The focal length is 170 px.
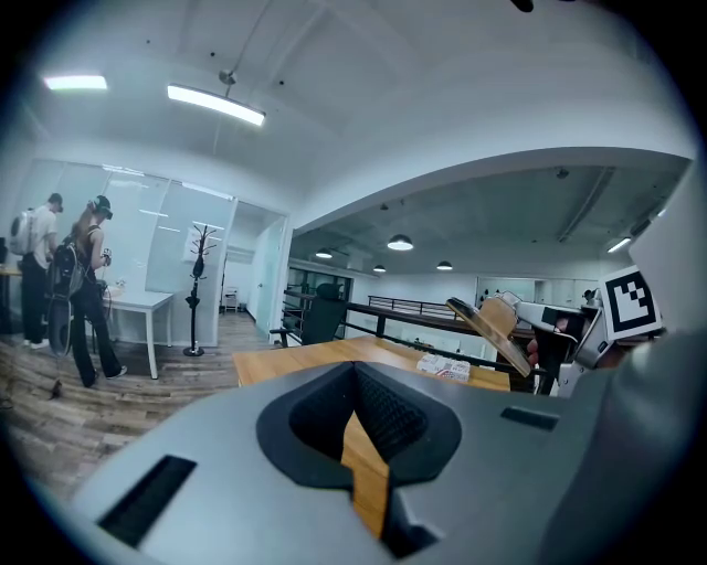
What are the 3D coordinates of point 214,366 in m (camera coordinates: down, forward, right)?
(1.175, 1.762, -1.935)

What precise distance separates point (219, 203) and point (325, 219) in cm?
191.8

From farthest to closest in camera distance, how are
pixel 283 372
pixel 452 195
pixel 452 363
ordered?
pixel 452 195
pixel 452 363
pixel 283 372

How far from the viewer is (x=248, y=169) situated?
8.169ft

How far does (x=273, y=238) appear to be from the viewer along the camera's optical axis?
11.538ft

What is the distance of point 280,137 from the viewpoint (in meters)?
2.452

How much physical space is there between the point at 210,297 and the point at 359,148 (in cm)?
341.8

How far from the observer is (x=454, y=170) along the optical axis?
1176 mm

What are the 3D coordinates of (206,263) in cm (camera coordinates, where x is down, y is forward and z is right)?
(-31.2, 222.5, -246.8)

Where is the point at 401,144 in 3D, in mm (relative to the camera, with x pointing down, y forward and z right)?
(-1611, 1588, 537)

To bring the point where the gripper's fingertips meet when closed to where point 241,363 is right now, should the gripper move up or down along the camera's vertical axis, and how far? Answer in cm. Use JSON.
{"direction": "down", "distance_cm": 31.5}

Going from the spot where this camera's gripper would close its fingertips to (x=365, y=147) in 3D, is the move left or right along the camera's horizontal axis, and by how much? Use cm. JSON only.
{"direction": "right", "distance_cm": 13.6}

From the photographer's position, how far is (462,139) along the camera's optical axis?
3.524ft

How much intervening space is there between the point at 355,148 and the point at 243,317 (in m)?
5.763

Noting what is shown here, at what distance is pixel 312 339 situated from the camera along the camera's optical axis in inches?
68.93

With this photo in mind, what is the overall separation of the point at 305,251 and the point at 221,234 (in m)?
3.988

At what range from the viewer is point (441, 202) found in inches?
141.98

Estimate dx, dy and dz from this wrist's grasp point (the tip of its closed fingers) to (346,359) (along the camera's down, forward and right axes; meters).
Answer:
(0.370, 0.755, -0.057)

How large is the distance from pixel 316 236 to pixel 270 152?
385.4cm

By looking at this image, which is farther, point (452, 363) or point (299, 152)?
point (299, 152)

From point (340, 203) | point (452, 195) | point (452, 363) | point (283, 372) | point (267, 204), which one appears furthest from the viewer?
point (452, 195)

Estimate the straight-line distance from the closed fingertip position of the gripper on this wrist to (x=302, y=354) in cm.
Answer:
86.2

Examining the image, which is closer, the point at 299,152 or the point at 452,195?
the point at 299,152

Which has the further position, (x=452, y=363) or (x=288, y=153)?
(x=288, y=153)

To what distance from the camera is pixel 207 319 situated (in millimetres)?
2282

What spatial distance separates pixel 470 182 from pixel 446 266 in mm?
3784

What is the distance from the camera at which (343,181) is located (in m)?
2.296
